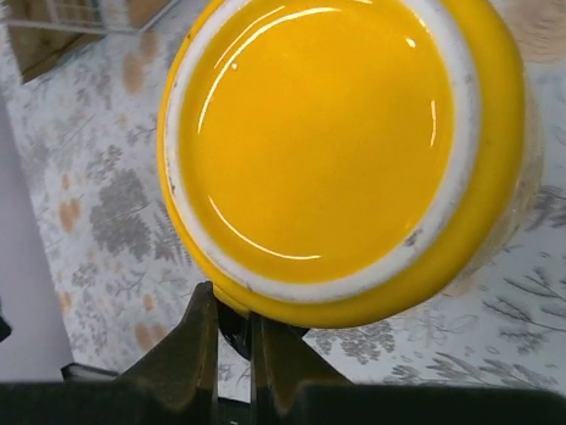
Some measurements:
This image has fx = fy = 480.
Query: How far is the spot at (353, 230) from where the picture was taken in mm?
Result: Approx. 93 millimetres.
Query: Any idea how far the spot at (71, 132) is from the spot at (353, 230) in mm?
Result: Approx. 580 millimetres.
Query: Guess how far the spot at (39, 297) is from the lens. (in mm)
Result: Approx. 759 millimetres.
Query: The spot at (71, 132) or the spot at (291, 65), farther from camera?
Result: The spot at (71, 132).
